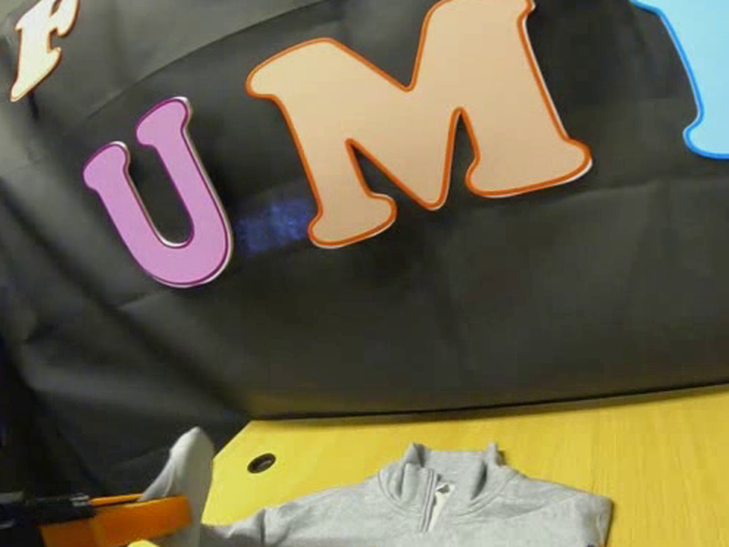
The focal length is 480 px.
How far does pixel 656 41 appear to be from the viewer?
43.9 centimetres

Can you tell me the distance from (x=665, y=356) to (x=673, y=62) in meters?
0.437

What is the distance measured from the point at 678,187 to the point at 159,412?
938 mm

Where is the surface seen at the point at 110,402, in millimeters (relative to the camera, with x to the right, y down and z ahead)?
(-510, 249, 800)

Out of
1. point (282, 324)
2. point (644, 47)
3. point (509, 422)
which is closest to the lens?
point (644, 47)

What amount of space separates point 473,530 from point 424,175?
46.8cm

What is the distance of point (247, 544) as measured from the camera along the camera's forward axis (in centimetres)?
47.0

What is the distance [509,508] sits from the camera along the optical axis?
41.3 centimetres

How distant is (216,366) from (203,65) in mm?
553

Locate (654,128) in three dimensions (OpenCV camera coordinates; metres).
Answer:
(0.326, -0.216, 0.464)

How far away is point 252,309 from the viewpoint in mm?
717

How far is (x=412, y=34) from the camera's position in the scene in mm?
548

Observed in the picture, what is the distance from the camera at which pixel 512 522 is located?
385 mm

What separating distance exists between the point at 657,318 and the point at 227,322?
2.059 ft

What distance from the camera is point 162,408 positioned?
815 millimetres

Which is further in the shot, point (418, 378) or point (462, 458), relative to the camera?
point (418, 378)

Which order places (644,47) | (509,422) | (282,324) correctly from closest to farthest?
(644,47) → (509,422) → (282,324)

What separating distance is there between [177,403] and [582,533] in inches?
29.16

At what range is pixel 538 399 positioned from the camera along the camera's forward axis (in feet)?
1.973

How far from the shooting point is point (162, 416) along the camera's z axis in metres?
0.818

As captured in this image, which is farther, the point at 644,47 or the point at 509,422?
the point at 509,422

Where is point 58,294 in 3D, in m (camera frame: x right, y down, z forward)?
(-0.571, 0.008, 0.740)

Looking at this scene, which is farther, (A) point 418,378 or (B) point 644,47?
(A) point 418,378
